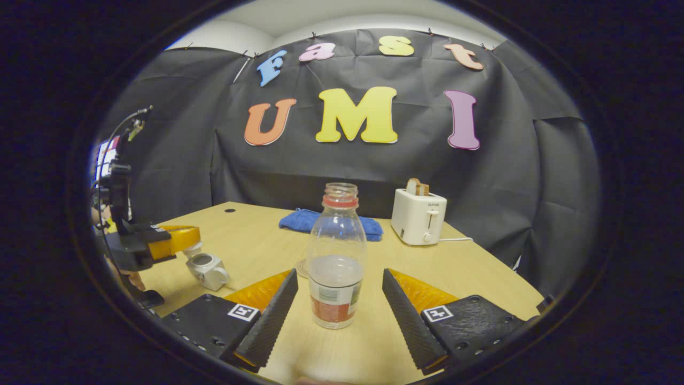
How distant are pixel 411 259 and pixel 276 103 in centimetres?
101.7

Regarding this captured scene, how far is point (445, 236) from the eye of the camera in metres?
0.50

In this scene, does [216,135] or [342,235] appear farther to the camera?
[216,135]

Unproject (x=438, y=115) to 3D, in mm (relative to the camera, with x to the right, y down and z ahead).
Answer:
(380, -364, 523)

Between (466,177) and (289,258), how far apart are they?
68.8 cm

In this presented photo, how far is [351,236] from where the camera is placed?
0.462ft

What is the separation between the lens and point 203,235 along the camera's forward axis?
1.399ft

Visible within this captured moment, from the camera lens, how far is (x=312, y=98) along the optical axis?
701 millimetres

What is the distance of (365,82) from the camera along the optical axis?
609 millimetres

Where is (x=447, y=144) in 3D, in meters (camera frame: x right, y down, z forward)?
(0.402, -0.230, 0.536)

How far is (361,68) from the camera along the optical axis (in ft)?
1.98

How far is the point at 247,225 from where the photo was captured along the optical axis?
559mm

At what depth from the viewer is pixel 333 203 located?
14.2 centimetres

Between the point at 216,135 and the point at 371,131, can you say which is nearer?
the point at 371,131

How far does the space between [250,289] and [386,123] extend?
2.322 ft

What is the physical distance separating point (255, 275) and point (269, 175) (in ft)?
2.05

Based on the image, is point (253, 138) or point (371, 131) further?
point (253, 138)

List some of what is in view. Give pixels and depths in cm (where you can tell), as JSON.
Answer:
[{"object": "open teapot", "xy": [207, 270], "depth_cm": 18.4}, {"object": "uncapped water bottle", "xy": [337, 261]}]
